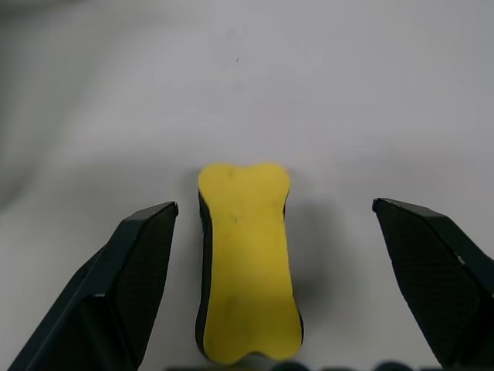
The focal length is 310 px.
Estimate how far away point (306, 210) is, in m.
0.131
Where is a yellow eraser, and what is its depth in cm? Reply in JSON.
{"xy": [248, 314], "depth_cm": 9.7}
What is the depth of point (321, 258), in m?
0.120
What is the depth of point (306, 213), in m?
0.130
